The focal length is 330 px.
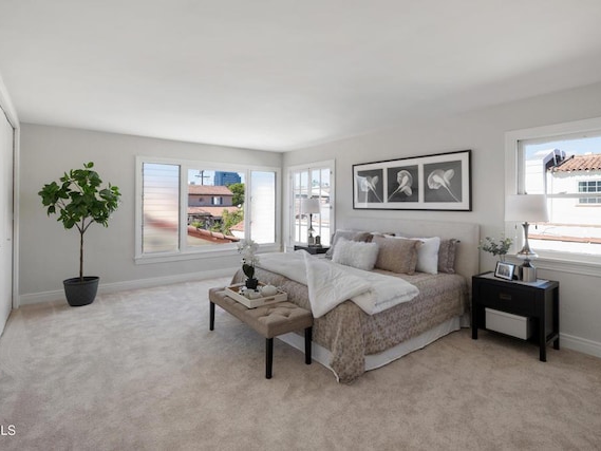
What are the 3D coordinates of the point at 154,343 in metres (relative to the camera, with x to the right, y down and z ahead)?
(-1.39, 1.13, 3.24)

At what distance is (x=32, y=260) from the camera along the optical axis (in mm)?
4610

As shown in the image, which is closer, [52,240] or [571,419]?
[571,419]

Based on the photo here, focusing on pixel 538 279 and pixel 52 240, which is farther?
pixel 52 240

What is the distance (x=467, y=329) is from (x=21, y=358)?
4.26 meters

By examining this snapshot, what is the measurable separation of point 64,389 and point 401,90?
12.3 feet

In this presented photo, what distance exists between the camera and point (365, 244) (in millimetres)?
3980

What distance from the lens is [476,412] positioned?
2.15m

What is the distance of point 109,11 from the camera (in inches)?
78.8

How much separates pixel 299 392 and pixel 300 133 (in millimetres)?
3728

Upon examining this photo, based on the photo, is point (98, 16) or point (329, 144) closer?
point (98, 16)

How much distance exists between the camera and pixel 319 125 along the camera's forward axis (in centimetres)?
457

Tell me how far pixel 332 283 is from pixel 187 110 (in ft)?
8.64

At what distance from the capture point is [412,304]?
3.01 metres

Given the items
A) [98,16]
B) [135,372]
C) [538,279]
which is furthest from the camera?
[538,279]

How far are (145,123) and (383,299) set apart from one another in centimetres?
381

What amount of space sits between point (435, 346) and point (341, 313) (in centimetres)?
119

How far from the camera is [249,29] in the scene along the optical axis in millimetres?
2167

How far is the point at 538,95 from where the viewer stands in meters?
3.25

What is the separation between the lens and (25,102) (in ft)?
12.1

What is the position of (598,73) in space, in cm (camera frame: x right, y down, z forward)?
(247, -126, 271)

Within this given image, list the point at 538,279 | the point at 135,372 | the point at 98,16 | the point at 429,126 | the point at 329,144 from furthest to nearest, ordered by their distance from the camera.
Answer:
1. the point at 329,144
2. the point at 429,126
3. the point at 538,279
4. the point at 135,372
5. the point at 98,16

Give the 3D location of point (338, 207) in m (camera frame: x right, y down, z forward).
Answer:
(0.64, -0.30, 5.56)
